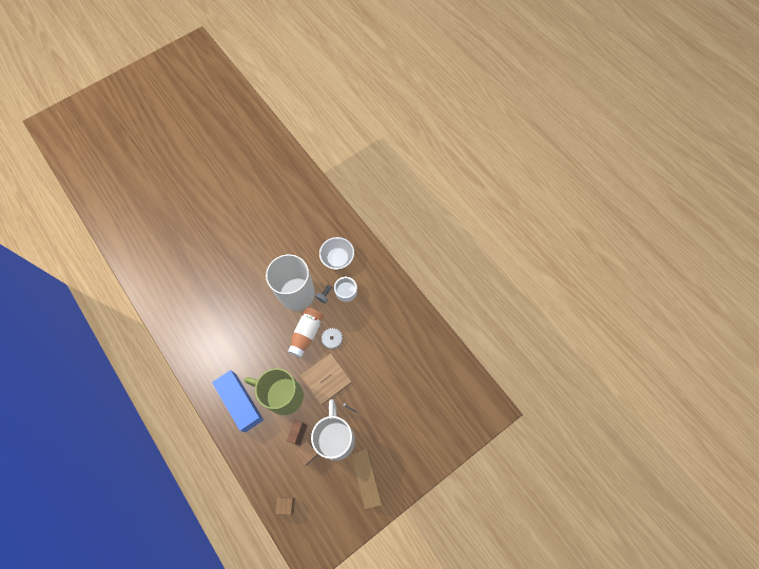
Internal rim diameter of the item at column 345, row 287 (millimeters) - 42mm
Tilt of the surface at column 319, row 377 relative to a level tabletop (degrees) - 4 degrees
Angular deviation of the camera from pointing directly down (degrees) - 21 degrees
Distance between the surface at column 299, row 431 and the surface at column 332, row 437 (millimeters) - 79mm
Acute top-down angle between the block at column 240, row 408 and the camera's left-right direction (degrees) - 55 degrees
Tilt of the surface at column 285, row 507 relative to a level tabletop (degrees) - 1 degree
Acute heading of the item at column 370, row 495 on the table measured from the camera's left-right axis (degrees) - 74 degrees
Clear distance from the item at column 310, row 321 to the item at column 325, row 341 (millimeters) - 13mm
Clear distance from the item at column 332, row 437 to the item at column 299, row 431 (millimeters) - 27mm
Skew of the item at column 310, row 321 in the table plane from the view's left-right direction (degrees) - 67 degrees
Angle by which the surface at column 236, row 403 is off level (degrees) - 0 degrees
